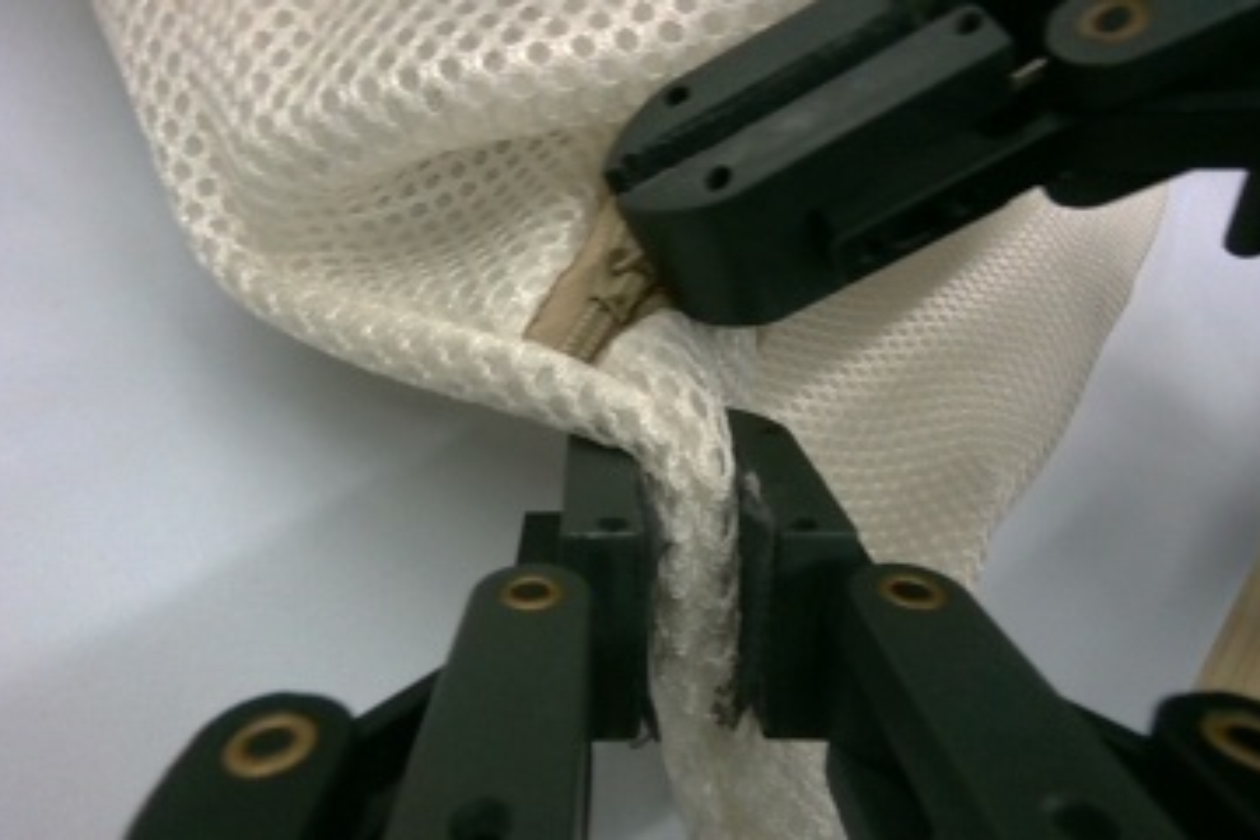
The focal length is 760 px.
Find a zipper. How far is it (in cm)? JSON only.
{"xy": [596, 313], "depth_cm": 8.7}
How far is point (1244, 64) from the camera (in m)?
0.065
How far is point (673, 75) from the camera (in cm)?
8.3
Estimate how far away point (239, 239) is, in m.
0.094
